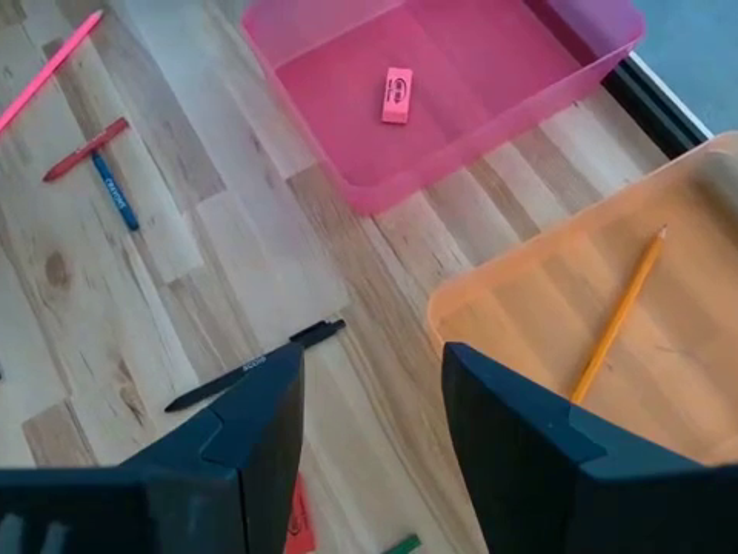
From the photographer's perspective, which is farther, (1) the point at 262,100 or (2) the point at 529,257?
(1) the point at 262,100

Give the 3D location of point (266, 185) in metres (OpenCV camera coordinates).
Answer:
(-0.085, -0.076, 0.410)

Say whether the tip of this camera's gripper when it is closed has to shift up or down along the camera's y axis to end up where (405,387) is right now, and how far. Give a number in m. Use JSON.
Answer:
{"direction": "down", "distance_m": 0.061}

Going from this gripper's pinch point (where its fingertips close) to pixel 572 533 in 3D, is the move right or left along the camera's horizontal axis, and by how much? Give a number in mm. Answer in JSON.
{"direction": "right", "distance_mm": 22}

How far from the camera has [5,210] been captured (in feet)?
1.311

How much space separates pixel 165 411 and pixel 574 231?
1.073 feet

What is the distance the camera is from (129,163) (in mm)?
414

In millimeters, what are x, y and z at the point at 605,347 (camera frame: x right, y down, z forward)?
(168, 50, 369)

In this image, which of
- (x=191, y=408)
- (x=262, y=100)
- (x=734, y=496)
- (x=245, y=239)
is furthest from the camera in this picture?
(x=262, y=100)

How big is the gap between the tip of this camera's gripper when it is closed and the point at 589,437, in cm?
5.0

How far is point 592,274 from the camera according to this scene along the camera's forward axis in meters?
0.390

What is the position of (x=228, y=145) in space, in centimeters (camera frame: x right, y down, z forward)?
(-12.1, -11.3, 42.0)

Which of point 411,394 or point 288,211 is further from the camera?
point 288,211

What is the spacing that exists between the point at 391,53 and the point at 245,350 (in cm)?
28.9

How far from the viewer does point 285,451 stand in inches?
3.16

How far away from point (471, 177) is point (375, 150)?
82mm

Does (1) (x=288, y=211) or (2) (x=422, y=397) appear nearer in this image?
(2) (x=422, y=397)

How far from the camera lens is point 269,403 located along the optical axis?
0.243 ft

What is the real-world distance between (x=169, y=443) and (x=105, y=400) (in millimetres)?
350

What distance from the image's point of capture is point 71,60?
443 millimetres

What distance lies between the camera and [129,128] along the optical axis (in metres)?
0.423

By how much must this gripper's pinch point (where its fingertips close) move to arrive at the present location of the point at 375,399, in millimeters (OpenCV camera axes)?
(2, 70, 253)

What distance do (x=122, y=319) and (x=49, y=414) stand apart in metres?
0.087

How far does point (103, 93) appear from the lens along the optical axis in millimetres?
434

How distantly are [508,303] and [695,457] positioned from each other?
0.525ft

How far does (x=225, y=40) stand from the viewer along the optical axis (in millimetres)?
450

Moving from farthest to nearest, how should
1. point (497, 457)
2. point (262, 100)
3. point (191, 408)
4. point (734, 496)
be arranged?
point (262, 100) > point (191, 408) > point (497, 457) > point (734, 496)
